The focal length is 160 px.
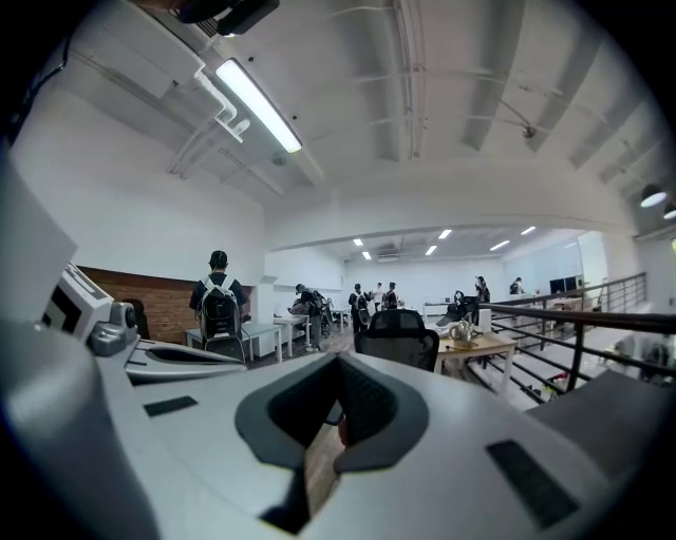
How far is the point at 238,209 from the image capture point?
7.714ft

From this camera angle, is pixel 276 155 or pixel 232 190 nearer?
pixel 276 155

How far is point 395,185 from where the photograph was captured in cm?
223.0

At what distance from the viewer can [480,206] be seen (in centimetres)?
181.8

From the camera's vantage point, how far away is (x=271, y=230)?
109.61 inches

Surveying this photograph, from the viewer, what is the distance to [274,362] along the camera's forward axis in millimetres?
2463

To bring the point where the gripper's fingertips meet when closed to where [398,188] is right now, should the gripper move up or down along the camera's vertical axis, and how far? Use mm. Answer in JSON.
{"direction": "up", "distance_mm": 1329}

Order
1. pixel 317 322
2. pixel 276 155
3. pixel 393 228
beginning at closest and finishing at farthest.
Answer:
pixel 276 155
pixel 393 228
pixel 317 322

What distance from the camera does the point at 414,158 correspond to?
2.160 m

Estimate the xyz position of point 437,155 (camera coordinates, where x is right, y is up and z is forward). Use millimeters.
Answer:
(1639, 1936, 2073)

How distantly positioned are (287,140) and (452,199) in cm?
230.9

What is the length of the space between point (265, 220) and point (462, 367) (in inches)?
165.48

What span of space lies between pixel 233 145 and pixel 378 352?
277.7 cm

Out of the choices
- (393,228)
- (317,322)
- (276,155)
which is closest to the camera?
(276,155)

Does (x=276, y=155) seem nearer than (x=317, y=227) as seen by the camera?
Yes

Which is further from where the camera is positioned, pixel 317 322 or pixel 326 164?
pixel 317 322

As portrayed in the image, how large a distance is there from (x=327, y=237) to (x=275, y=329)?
5.315 ft

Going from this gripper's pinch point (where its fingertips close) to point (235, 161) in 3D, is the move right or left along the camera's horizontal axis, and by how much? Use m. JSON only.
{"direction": "left", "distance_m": 1.475}

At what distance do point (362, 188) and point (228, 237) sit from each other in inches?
89.48

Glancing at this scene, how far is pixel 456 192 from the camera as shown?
6.370 feet

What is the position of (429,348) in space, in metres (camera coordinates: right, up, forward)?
(0.534, -0.463, 0.824)

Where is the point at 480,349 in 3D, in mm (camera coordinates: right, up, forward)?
(1126, -632, 956)

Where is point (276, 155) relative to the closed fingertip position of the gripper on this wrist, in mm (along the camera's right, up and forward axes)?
(-751, 1436, 1482)

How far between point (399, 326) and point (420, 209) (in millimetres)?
1885

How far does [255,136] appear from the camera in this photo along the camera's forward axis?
1.512m

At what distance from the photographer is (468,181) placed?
189.3 cm

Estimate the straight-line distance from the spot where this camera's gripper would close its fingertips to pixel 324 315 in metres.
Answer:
3.552
